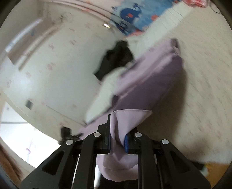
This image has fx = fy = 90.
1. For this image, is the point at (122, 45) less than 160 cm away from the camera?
yes
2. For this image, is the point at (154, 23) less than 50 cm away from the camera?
no
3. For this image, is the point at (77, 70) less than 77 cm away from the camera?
no
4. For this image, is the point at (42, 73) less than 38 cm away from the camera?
no
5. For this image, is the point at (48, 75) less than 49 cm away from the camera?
no
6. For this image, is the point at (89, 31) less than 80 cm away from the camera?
no
